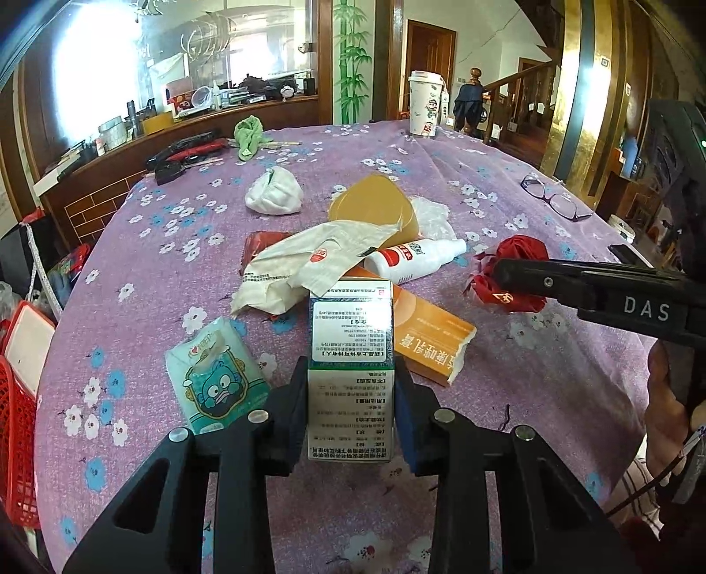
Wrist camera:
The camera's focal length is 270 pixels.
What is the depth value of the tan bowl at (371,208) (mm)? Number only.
216

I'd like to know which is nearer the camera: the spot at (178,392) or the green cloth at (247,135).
spot at (178,392)

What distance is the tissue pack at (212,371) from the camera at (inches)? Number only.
5.5

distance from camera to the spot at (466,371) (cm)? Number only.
16.5

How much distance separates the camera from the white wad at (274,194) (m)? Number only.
0.268

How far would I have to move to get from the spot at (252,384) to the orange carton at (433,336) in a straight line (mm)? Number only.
108

